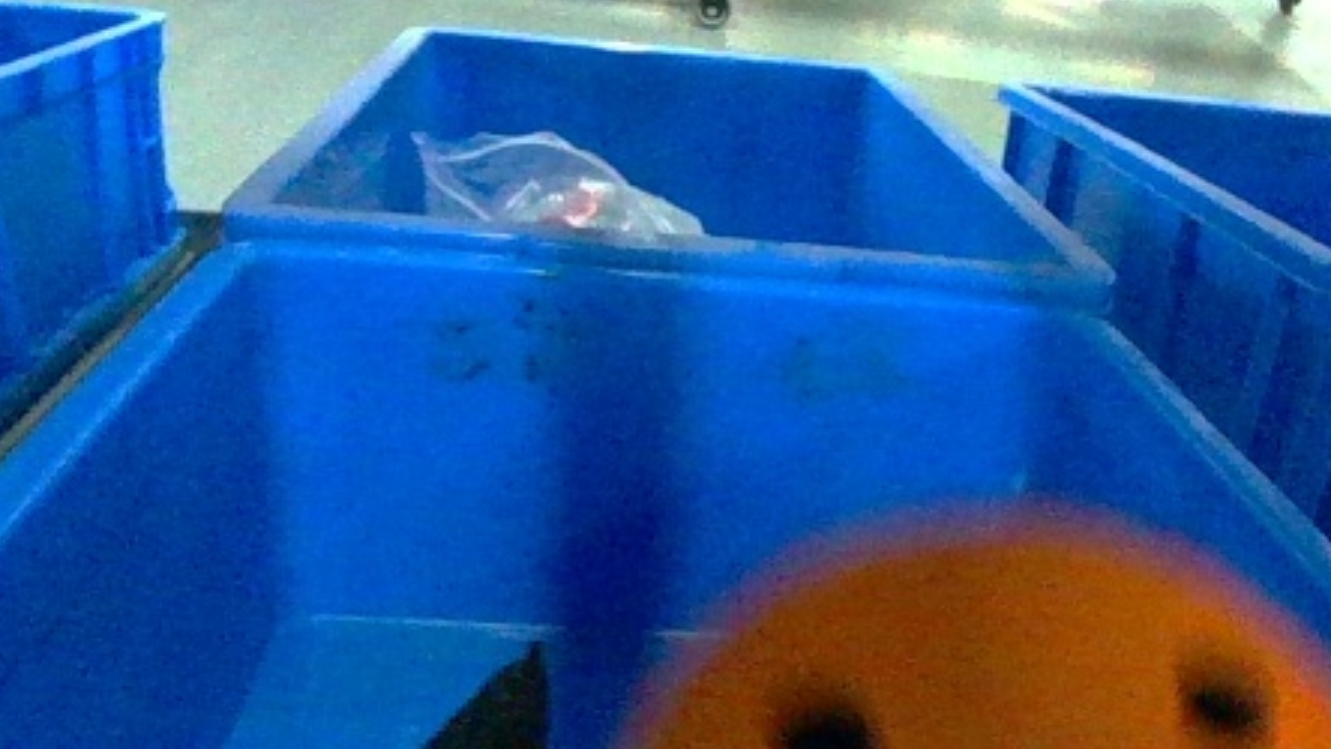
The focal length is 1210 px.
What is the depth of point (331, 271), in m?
0.43
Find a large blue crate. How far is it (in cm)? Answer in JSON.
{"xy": [819, 175], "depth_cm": 92.0}
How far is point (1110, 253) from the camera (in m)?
0.73
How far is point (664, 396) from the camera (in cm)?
46.3
